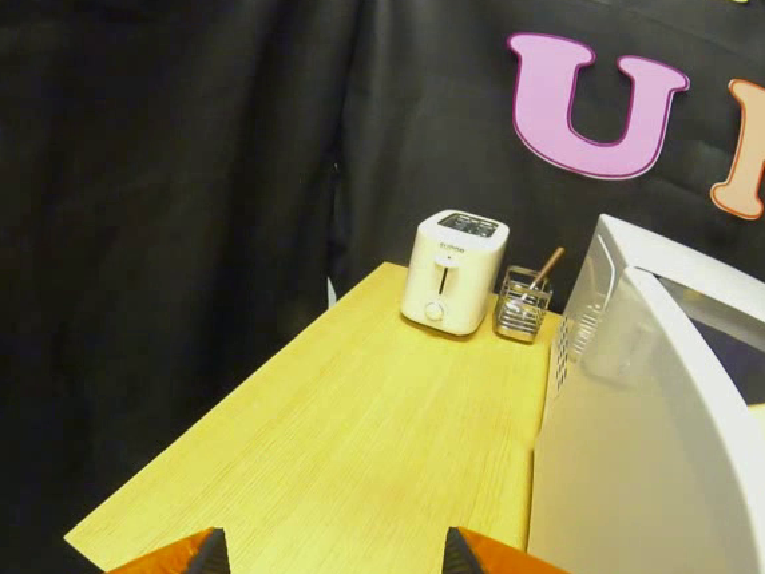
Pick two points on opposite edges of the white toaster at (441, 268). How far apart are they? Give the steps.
Real size ~ 12.6 cm
Opposite edges: (409, 260), (493, 283)
Size in pixels = sqrt((493 - 409)**2 + (283 - 260)**2) = 87 px
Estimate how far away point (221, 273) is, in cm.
63.3
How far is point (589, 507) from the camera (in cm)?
23.0
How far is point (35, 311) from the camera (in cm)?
37.3
